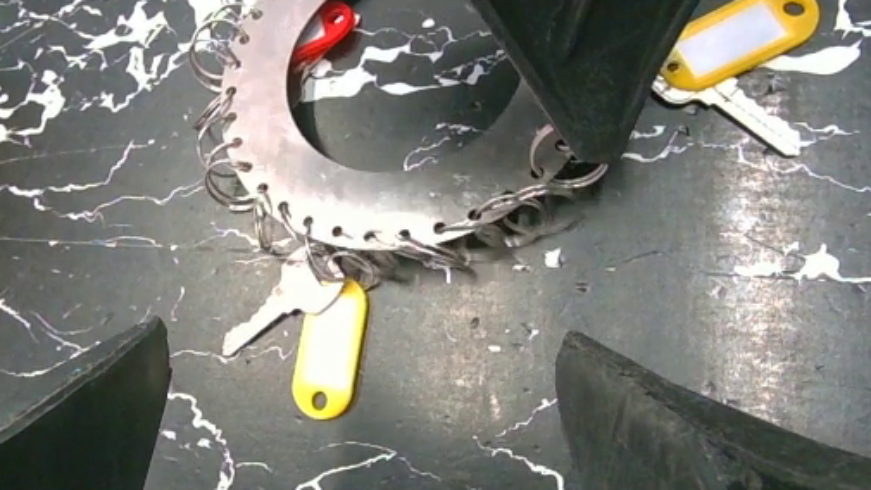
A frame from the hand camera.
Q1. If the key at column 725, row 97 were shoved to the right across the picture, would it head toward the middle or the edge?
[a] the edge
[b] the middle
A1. [a] the edge

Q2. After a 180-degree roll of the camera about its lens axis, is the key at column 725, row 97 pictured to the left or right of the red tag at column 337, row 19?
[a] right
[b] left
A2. [b] left

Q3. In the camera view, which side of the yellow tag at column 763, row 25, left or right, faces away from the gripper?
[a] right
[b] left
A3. [a] right

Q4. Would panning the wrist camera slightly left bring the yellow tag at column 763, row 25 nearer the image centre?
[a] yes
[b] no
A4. [b] no

